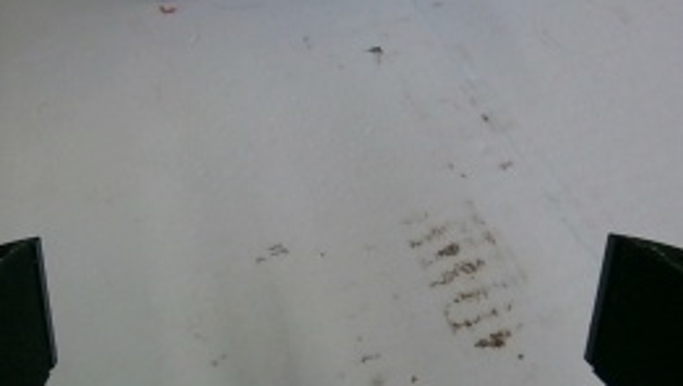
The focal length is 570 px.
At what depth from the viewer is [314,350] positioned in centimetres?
24.1

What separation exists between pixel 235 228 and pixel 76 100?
127 mm

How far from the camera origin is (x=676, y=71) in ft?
1.144

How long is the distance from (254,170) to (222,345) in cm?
9.3

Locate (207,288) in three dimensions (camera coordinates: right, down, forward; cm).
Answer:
(-6.2, 4.4, 25.2)

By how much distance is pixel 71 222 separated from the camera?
10.39 inches

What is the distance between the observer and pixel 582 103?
0.331m

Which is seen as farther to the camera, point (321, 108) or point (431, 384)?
point (321, 108)

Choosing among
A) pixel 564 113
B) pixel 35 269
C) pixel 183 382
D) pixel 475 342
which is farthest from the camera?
pixel 564 113

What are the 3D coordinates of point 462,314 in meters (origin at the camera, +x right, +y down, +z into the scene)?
(0.052, 0.054, 0.256)

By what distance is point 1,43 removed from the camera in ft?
1.077

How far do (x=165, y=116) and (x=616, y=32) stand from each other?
268 mm

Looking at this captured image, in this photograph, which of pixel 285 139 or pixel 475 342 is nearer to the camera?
pixel 475 342

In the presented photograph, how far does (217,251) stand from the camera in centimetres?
26.2

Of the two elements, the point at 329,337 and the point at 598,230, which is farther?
the point at 598,230

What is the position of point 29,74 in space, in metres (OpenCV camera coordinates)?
(-0.184, -0.071, 0.315)

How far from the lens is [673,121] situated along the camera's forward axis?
328 millimetres

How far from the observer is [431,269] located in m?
0.267

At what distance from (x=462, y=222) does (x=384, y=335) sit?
0.070 metres

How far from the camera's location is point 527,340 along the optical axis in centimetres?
25.2

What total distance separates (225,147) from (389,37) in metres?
0.124

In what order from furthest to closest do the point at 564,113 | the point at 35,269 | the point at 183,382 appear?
the point at 564,113 → the point at 183,382 → the point at 35,269

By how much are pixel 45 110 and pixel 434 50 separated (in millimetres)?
226
